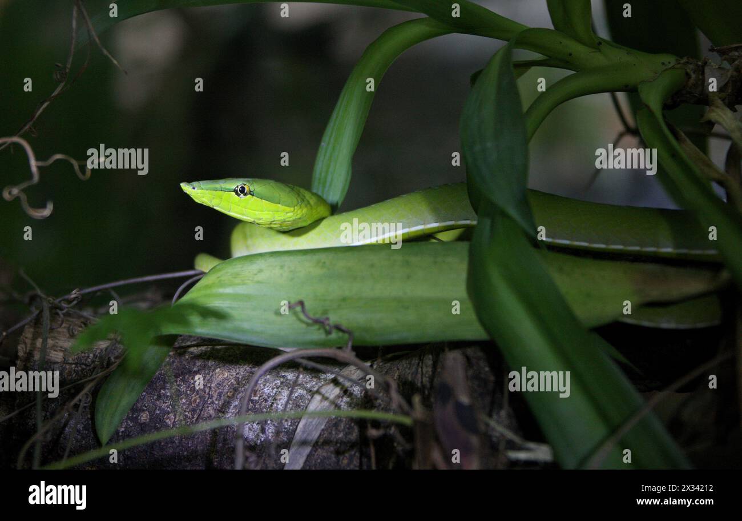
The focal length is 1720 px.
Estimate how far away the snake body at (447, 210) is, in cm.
51.4
